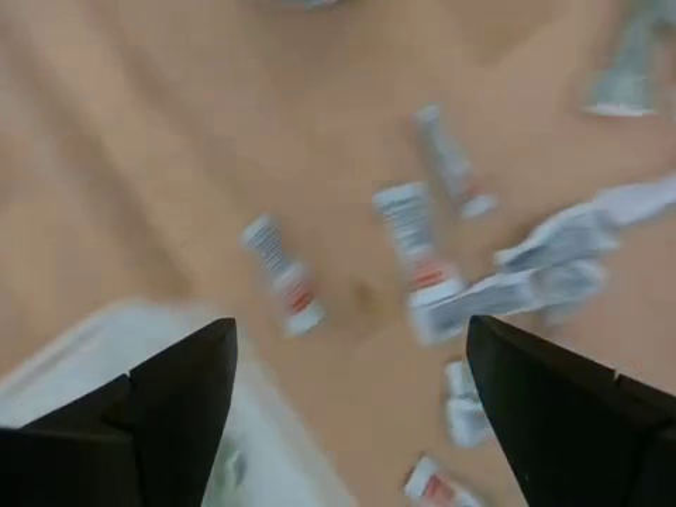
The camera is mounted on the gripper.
3D dist the point at (280, 75) to the point at (335, 333) ... 140 mm
distance the point at (238, 190) to the point at (113, 348) ... 116 mm
depth excess of the point at (472, 354) over the point at (580, 426) ... 36 mm
more distant of the point at (96, 400) / the point at (113, 348) ... the point at (113, 348)
point-to-point distance the point at (472, 354)–the point at (580, 426) ... 37 mm
the point at (335, 333) distance from lens ... 244 mm
depth at the point at (238, 190) ... 245 mm
